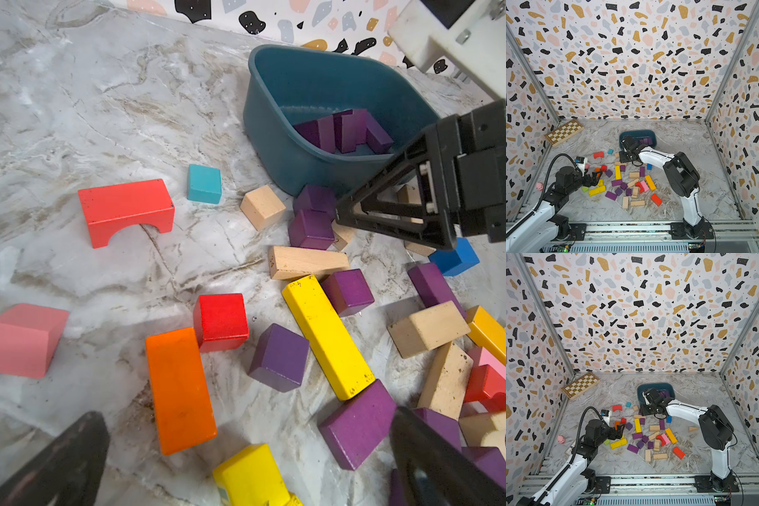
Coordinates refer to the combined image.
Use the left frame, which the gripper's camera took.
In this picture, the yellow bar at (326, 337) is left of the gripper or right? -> For the yellow bar at (326, 337), it's right.
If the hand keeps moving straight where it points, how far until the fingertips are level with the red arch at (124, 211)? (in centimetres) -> It's 12.4 centimetres.
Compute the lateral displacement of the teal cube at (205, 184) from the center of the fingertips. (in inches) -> It's 1.5 inches left.
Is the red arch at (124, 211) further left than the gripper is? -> yep
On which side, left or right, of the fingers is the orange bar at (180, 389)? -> Easy: left.
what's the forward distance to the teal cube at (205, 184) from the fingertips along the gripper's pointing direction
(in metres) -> Close to 0.183 metres.
